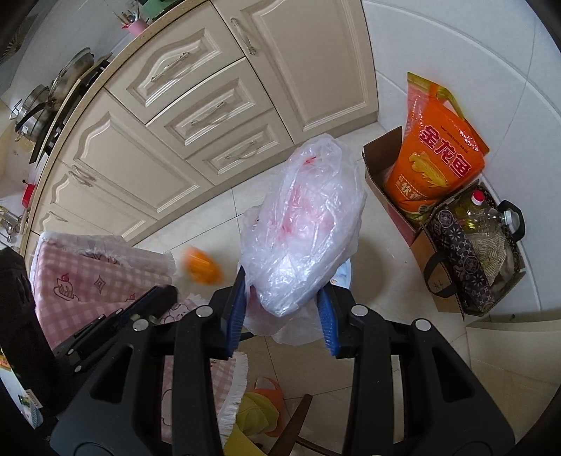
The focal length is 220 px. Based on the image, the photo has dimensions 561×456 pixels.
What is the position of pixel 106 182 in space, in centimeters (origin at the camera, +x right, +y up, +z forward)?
(-77.4, 14.4, 71.3)

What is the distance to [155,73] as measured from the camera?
45.7 centimetres

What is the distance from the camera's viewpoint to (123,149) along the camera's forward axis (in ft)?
2.061

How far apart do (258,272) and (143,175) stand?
91.0 centimetres

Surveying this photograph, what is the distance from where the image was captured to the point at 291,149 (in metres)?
0.913

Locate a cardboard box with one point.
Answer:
(386,168)

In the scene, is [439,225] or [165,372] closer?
[165,372]

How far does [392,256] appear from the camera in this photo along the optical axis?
66.4 cm

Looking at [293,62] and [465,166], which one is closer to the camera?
[465,166]

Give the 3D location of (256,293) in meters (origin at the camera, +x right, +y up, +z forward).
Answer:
(-0.013, -0.038, 0.100)

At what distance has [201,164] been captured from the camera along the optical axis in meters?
0.838

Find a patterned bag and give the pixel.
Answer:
(470, 253)

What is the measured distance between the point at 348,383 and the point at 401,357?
71.4cm

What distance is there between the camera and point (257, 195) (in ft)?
3.181

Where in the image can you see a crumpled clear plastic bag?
(309,228)

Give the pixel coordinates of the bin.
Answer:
[344, 275]

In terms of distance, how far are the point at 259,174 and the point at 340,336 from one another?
3.207ft

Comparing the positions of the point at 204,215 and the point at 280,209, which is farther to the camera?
the point at 204,215

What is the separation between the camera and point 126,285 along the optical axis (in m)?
0.325

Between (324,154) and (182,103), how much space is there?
0.684 meters

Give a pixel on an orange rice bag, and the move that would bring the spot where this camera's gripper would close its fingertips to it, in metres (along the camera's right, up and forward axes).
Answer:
(438, 158), offset (0.404, 0.185, 0.310)

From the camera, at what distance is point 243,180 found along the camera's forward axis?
1.006 meters
